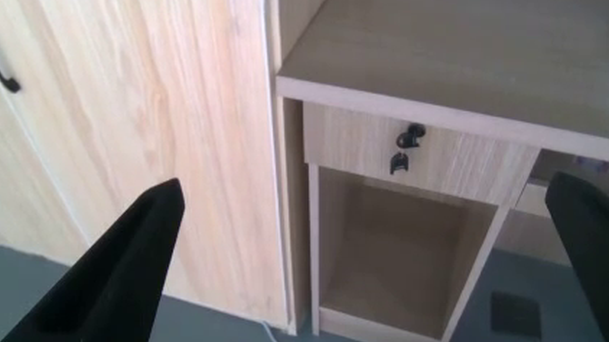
**How far is the spot at (208, 3) to the spot at (465, 169)?
(1) 14.4 in
(2) 25.9 in**
1

**what is distance of the spot at (606, 33) to the camera
(1) 25.6 in
(2) 50.2 in
(3) 13.1 in
(4) 6.7 in**
1

**Straight-line distance, the spot at (214, 211) to the spot at (234, 75)?
(1) 11.0 in
(2) 22.6 in**
1

**From the camera's point of view, which is nearer: the spot at (214, 211) or the spot at (116, 84)?
(1) the spot at (214, 211)
(2) the spot at (116, 84)**
2

**Pick the nearer of the spot at (127, 106) and the spot at (465, 169).
(1) the spot at (127, 106)
(2) the spot at (465, 169)**
2

**How far away does the spot at (234, 75) sit from the point where this was shot?
(1) 12.1 in
(2) 23.6 in**
2

**Range to the spot at (208, 3)?
(1) 5.5 in
(2) 10.8 in
(3) 21.4 in
(4) 42.5 in**
3

